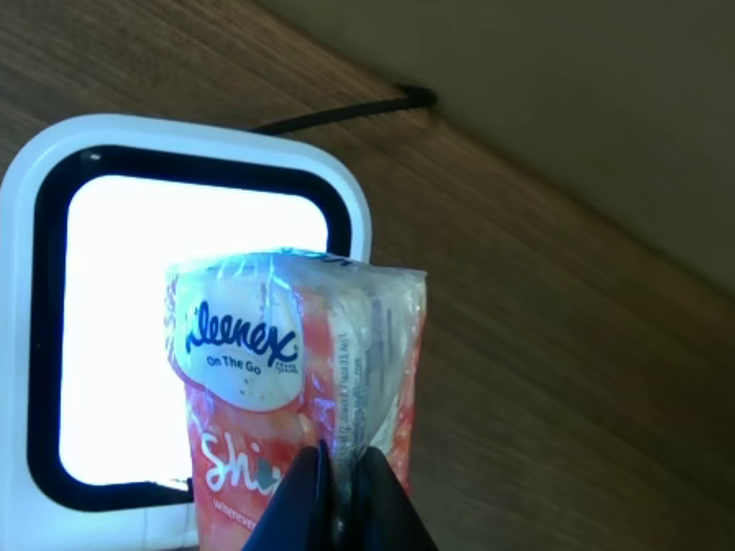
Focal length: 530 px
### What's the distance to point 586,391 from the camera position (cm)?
I'd estimate 28.1 cm.

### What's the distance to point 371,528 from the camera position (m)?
0.065 m.

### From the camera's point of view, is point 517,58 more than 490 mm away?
No

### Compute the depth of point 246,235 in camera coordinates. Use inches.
I'd say 5.2 in.

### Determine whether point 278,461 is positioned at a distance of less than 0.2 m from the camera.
Yes

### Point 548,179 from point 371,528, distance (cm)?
It comes to 26.6 cm.

